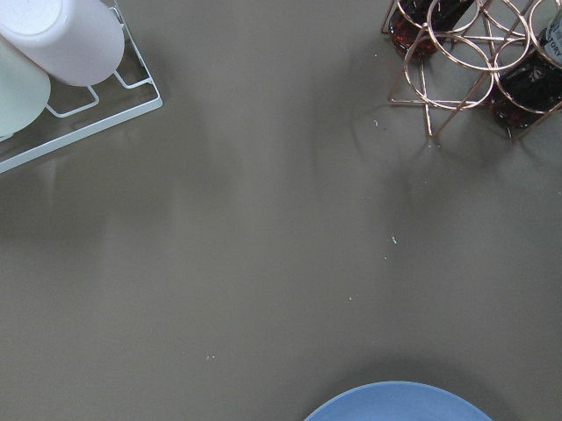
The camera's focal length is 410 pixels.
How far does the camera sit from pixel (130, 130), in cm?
42.0 centimetres
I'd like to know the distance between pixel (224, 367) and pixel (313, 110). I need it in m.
0.271 metres
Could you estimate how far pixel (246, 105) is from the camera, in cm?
43.4 centimetres
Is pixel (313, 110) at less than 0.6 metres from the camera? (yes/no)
Yes
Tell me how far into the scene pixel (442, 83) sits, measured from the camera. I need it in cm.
45.3 centimetres
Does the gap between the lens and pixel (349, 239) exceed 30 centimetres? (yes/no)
Yes
